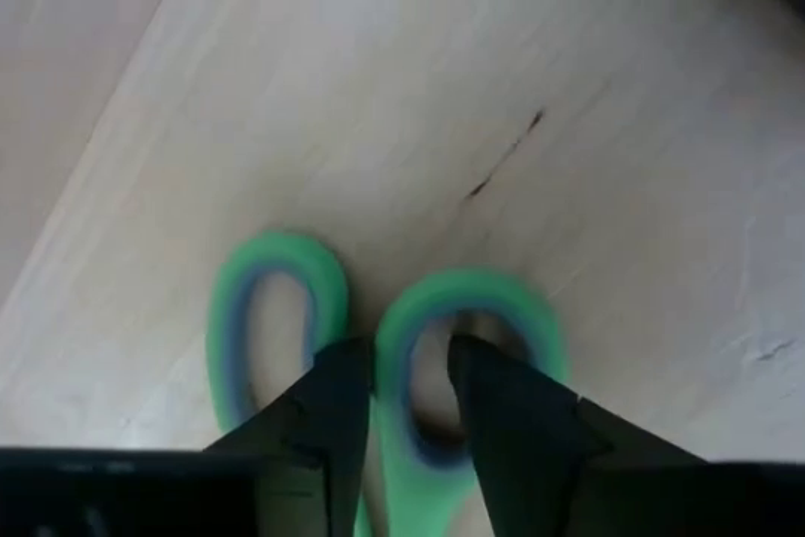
Q: Sideways move to line up with the green-handled scissors at pixel 430,470, please. Use millimeters.
A: 5 mm right, roughly.
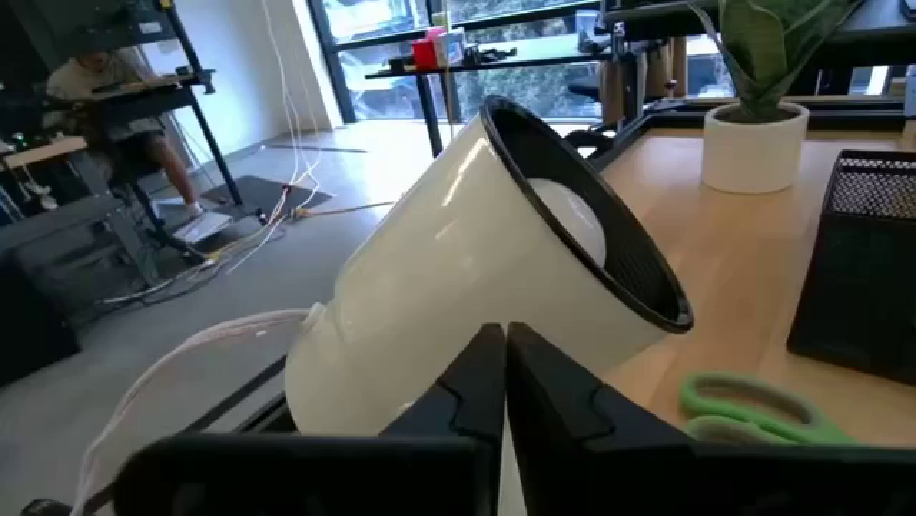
Q: Sideways move to line up with the green-handled scissors at pixel 730,422, please. Use millimeters.
A: 138 mm right, roughly.
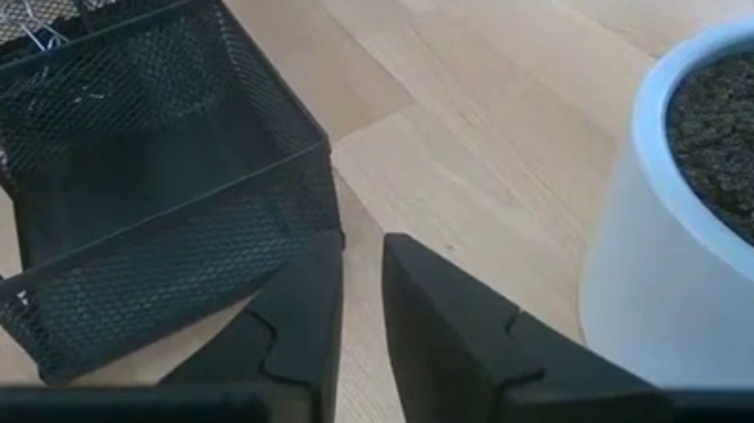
Q: Sideways move to line up with the organizer at pixel 148,140, please. Use millimeters.
A: 79 mm left, roughly.
